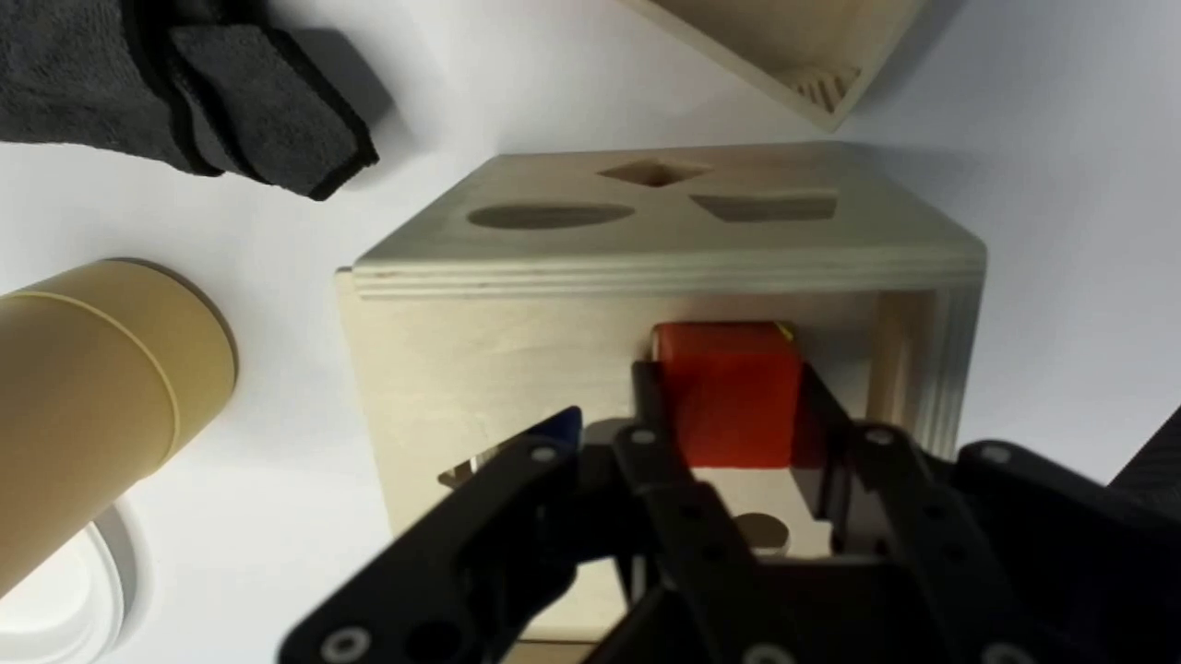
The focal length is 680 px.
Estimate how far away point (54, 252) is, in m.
0.322
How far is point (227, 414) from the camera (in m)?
0.353
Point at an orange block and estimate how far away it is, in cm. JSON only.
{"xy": [731, 406], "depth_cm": 15.6}
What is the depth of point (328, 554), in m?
0.392
